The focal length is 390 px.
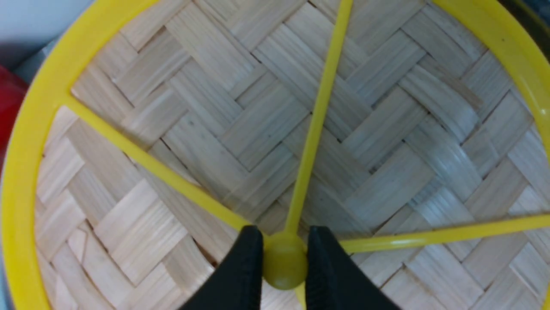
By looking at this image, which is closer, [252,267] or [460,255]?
[252,267]

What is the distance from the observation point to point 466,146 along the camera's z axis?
13.0 cm

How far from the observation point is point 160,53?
141mm

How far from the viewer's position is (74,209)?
0.471 feet

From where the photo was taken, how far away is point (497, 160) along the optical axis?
5.10 inches

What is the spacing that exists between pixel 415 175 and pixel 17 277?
14.9 cm

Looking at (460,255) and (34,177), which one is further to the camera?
(34,177)

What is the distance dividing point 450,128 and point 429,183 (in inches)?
0.80

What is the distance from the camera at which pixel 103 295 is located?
140 millimetres

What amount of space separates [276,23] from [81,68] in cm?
7.5

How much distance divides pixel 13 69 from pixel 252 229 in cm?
22.4

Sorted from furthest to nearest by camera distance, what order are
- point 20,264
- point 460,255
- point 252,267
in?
point 20,264
point 460,255
point 252,267

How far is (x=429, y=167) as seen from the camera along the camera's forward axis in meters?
0.129

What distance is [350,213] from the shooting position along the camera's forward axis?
0.424 ft

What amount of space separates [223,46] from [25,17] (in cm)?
16.0

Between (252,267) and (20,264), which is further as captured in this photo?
(20,264)

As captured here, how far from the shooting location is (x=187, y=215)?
0.437 ft

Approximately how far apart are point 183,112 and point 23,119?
0.062 metres

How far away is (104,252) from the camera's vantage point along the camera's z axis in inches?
5.50

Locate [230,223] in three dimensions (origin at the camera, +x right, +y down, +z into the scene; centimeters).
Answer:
(-1.5, 2.1, 13.1)

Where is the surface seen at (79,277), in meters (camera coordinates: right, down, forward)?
(-0.072, 0.043, 0.142)

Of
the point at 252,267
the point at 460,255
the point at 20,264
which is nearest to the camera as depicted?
the point at 252,267

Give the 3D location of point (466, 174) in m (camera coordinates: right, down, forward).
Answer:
(0.062, 0.005, 0.128)
